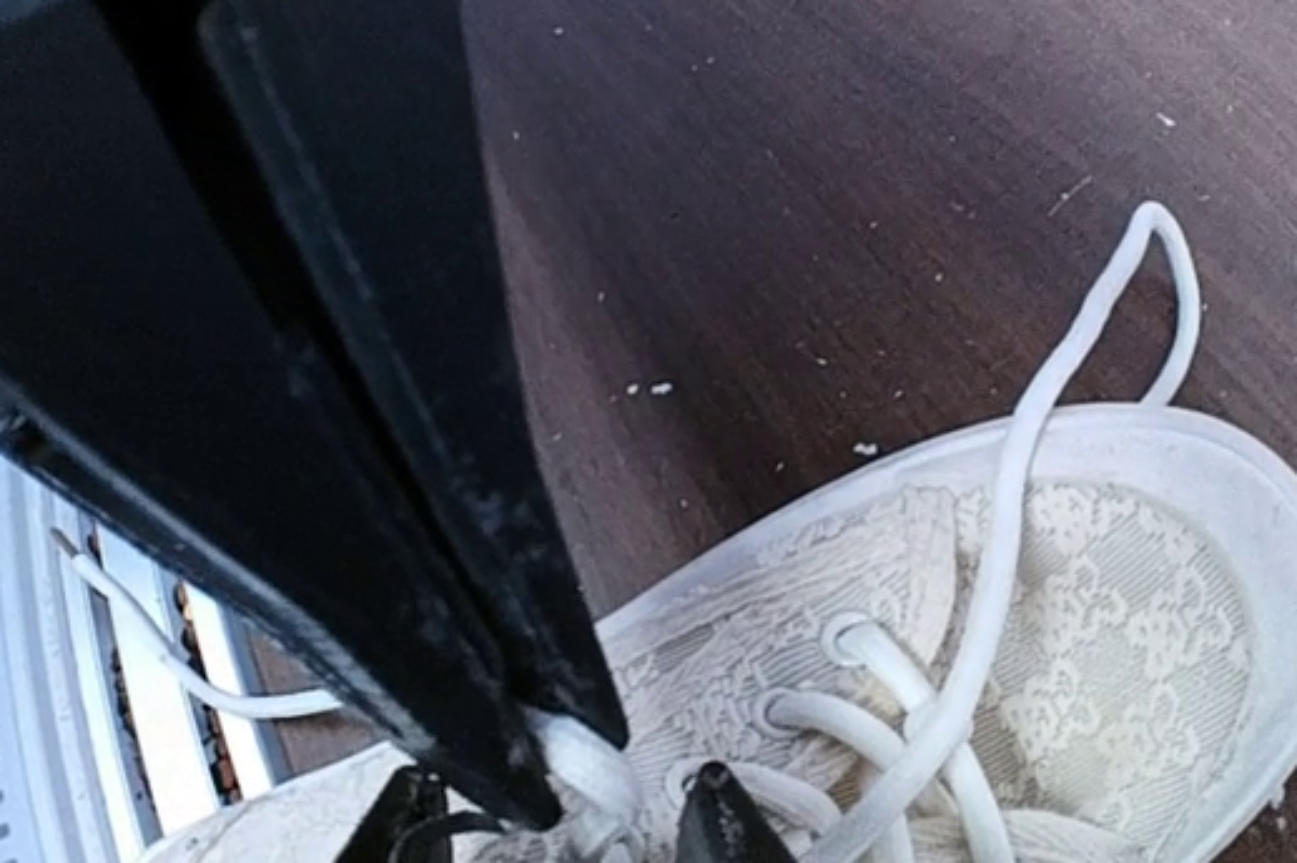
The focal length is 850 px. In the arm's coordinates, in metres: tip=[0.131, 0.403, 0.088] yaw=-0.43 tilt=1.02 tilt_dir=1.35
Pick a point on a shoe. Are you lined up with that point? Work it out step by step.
Shoe: at (1012, 671)
Going straight down, the gripper lands at: (561, 801)
Gap right in the image ≈ 0.063 m
Gap up in the image ≈ 0.014 m
Image right, in the arm's axes = (cos(yaw), sin(yaw)) = (cos(-0.43), sin(-0.43)) = (0.909, -0.417)
Image up, in the arm's axes = (-sin(yaw), cos(yaw)) = (0.417, 0.909)
Move = gap right × image right + gap up × image up = 0.063 × (0.909, -0.417) + 0.014 × (0.417, 0.909) = (0.063, -0.014) m
Goal = tip + move = (0.131, 0.403) + (0.063, -0.014) = (0.194, 0.389) m
Length of the move = √(0.063² + (-0.014)²) = 0.065 m
Lined up (within 0.02 m)? 0.065 ≥ 0.02, so no
